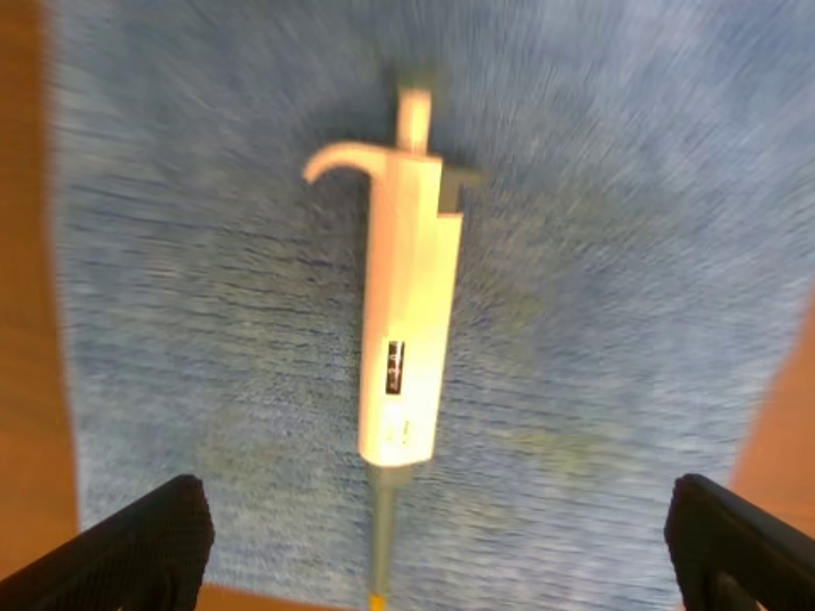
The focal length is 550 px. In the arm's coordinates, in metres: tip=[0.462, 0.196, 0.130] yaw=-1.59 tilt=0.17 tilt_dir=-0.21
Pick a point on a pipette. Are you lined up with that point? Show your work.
Pipette: pixel (408, 314)
Going straight down, the gripper lands at: (436, 310)
Error right in the picture ≈ -0.011 m
Error up in the picture ≈ -0.001 m
Picture right, in the arm's axes = (cos(yaw), sin(yaw)) = (cos(-1.59), sin(-1.59)) = (-0.019, -1.000)
Picture up, in the arm's axes = (-sin(yaw), cos(yaw)) = (1.000, -0.019)
Move = error right × picture right + error up × picture up = -0.011 × (-0.019, -1.000) + (-0.001) × (1.000, -0.019) = (-0.001, 0.011) m
Target = tip + move = (0.462, 0.196) + (-0.001, 0.011) = (0.461, 0.207) m
Length of the move = √((-0.001)² + 0.011²) = 0.011 m
Lined up (within 0.02 m)? 0.011 < 0.02, so yes
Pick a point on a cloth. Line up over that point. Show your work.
Cloth: pixel (659, 255)
Going straight down, the gripper lands at: (436, 310)
Error right in the picture ≈ 0.088 m
Error up in the picture ≈ 0.018 m
Picture right, in the arm's axes = (cos(yaw), sin(yaw)) = (cos(-1.59), sin(-1.59)) = (-0.019, -1.000)
Picture up, in the arm's axes = (-sin(yaw), cos(yaw)) = (1.000, -0.019)
Move = error right × picture right + error up × picture up = 0.088 × (-0.019, -1.000) + 0.018 × (1.000, -0.019) = (0.016, -0.088) m
Target = tip + move = (0.462, 0.196) + (0.016, -0.088) = (0.478, 0.108) m
Length of the move = √(0.016² + (-0.088)²) = 0.089 m
Already lined up (within 0.02 m)? 0.089 ≥ 0.02, so no
